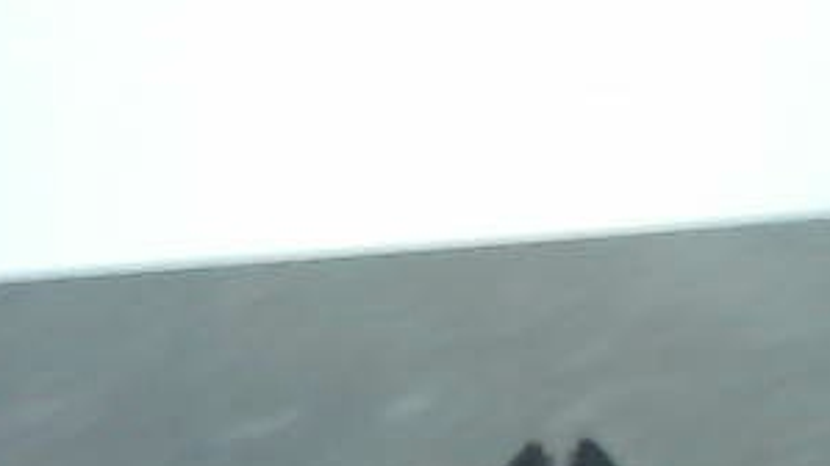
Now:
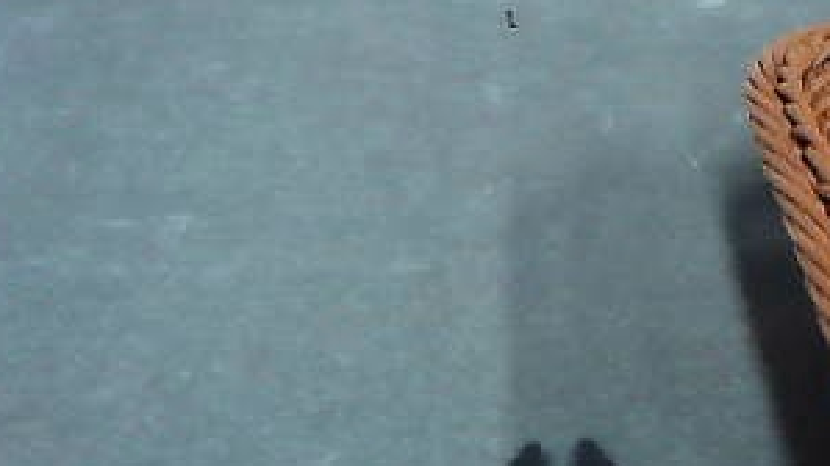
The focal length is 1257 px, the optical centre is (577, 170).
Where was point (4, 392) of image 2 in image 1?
out of view
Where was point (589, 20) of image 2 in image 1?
out of view
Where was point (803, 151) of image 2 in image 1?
out of view
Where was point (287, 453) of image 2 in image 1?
out of view
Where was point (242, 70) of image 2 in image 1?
out of view
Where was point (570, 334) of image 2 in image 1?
out of view
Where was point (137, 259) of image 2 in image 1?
out of view
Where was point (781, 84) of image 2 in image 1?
out of view
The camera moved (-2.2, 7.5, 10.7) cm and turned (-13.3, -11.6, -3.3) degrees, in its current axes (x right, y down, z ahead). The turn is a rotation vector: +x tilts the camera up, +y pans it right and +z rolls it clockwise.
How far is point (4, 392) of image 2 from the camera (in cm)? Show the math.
Match in image 1: out of view, so can't triangulate
Depth ≈ 30.6 cm
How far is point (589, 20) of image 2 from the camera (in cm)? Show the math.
Match in image 1: out of view, so can't triangulate
Depth ≈ 47.7 cm
